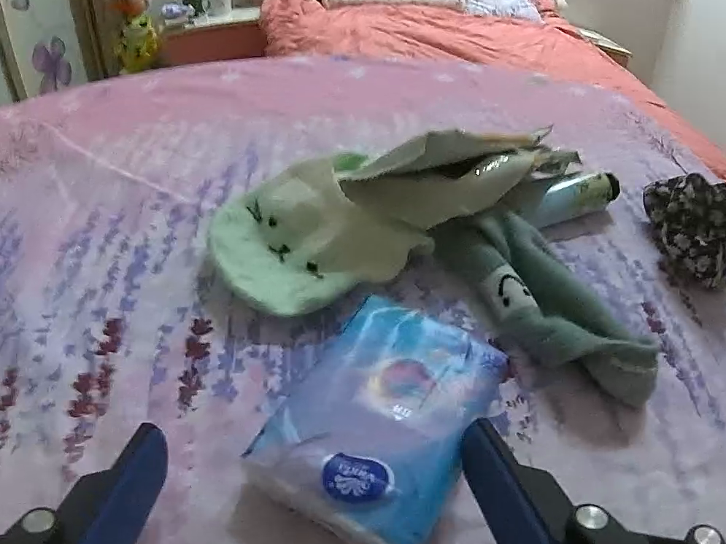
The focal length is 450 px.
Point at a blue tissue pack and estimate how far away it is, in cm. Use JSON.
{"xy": [362, 444], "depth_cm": 11.2}
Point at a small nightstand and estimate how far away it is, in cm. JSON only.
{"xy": [232, 36], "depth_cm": 157.2}
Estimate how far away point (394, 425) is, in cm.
11.6
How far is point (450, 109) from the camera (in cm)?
30.0
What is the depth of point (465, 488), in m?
0.130
